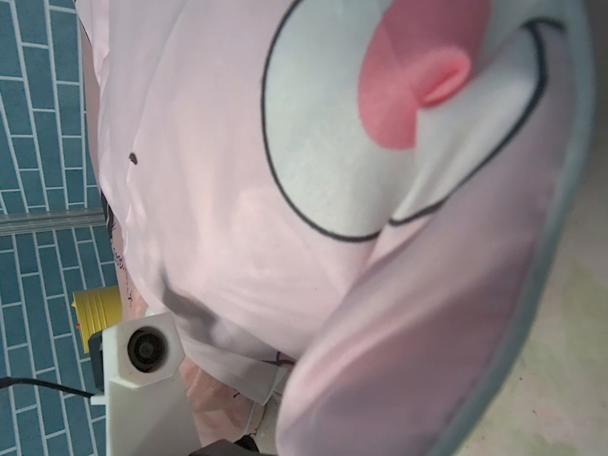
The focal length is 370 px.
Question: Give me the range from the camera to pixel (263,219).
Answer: 3.6 in.

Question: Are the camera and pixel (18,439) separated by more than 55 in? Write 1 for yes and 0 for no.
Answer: 0

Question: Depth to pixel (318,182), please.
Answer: 3.1 in.

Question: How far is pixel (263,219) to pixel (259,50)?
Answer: 1.4 in.

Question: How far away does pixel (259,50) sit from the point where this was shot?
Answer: 3.0 in.

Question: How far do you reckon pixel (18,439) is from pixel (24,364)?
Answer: 5.4 in.

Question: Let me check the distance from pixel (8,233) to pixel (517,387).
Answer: 40.3 in.

